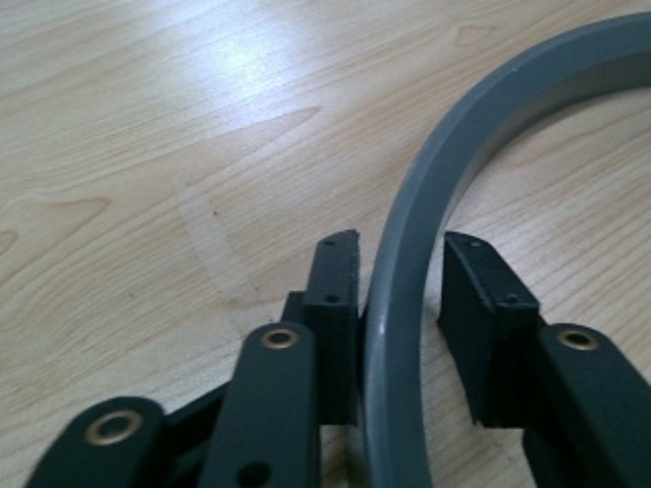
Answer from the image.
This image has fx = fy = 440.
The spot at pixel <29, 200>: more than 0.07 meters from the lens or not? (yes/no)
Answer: Yes.
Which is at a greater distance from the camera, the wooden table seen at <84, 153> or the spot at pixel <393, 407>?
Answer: The wooden table seen at <84, 153> is further.
